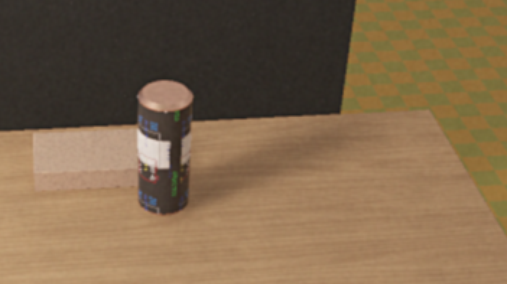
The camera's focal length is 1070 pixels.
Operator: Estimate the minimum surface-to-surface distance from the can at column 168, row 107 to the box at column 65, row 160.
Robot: About 0.5 centimetres
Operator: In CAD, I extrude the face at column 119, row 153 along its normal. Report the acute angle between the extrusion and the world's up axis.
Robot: About 0°
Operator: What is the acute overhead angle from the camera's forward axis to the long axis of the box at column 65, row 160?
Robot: About 77°
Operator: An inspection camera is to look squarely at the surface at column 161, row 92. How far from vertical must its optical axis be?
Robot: About 0°
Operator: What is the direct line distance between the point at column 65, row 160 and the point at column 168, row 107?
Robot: About 16.5 centimetres
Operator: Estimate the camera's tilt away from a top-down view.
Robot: About 57°
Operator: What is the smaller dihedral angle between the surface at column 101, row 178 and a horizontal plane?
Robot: About 89°
